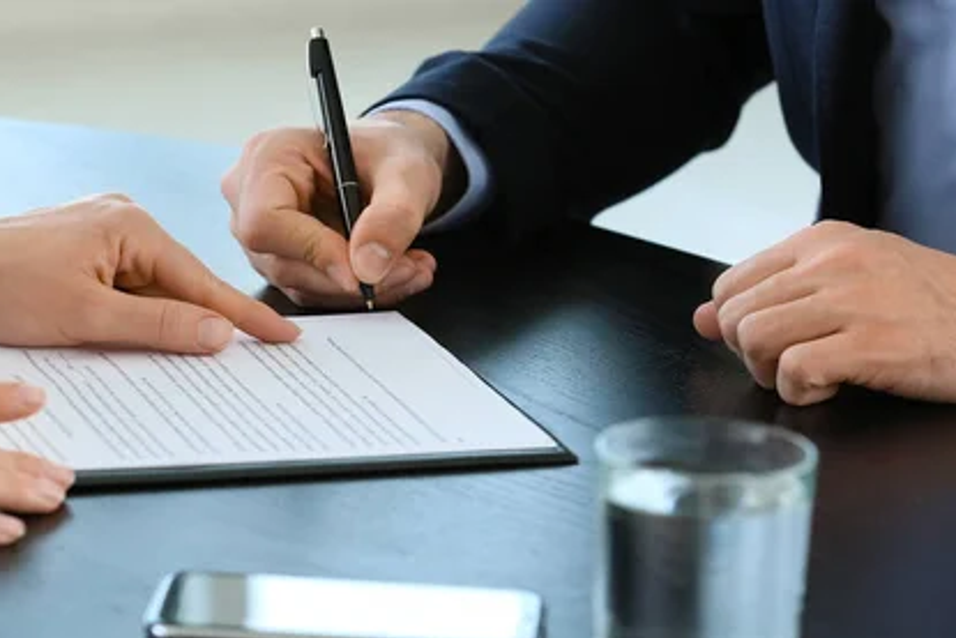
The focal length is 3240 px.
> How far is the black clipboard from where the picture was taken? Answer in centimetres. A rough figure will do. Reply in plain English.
Measured from the camera, the black clipboard is 121 centimeters away.
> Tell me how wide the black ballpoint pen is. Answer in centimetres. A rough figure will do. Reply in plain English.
Edge to edge, the black ballpoint pen spans 1 centimeter.
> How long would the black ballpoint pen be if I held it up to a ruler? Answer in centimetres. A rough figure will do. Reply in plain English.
The true length of the black ballpoint pen, not its pixel size, is 13 centimeters.
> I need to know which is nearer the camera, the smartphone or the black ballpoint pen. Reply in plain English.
Of the smartphone and the black ballpoint pen, the shallower in depth is the smartphone.
